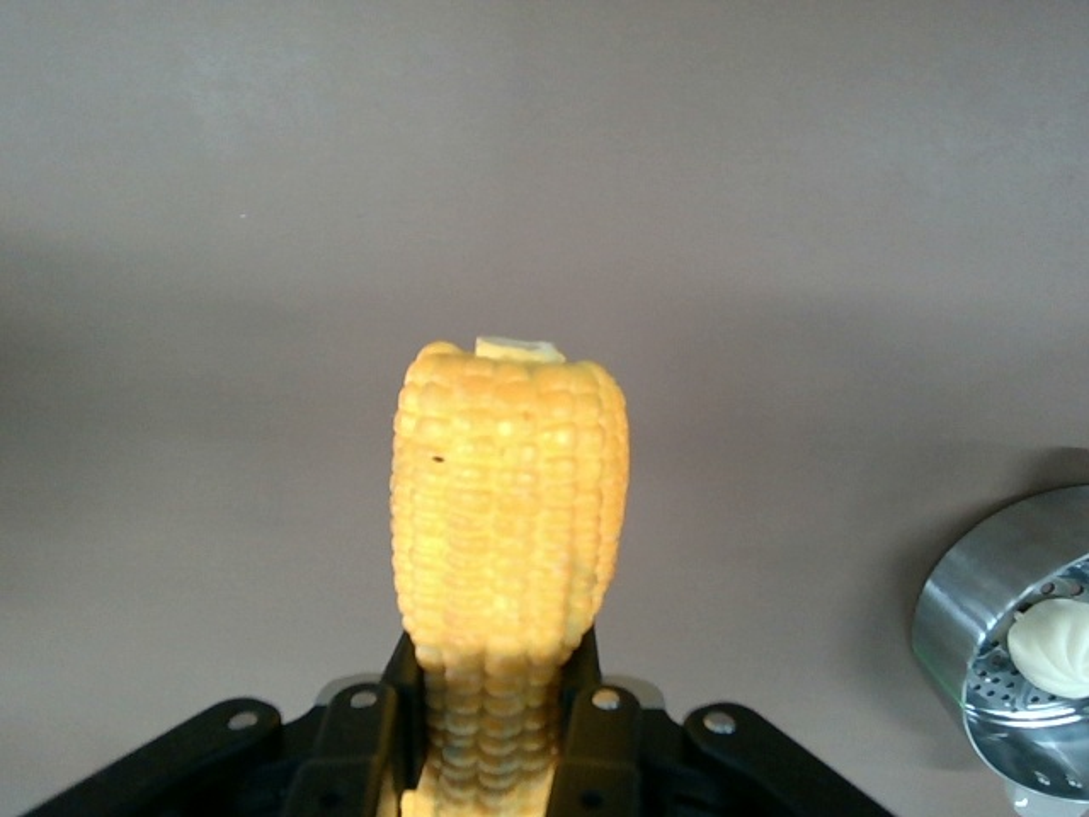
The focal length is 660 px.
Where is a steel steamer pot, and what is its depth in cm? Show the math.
Location: (1013, 656)
Opposite edges: (1000, 511), (1000, 775)
Size in the image = 775 - 511 = 264 px
Physical size ~ 21.2 cm
Depth = focal length * physical size / size in the image = 660 * 21.2 / 264 = 53.0 cm
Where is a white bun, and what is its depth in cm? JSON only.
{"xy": [1050, 644], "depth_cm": 51.2}
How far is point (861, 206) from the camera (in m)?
0.443
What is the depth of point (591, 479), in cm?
12.5
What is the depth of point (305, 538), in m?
0.537
